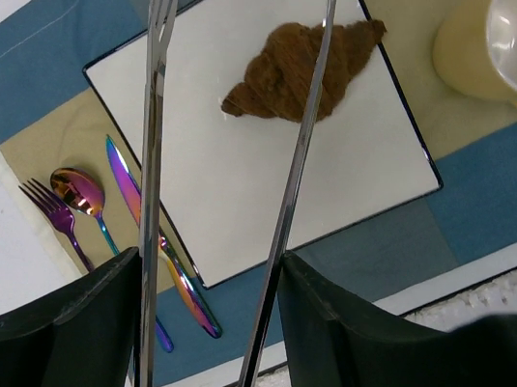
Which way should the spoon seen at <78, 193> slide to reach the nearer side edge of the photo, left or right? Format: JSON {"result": "left"}
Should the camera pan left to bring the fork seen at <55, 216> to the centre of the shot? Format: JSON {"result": "yes"}
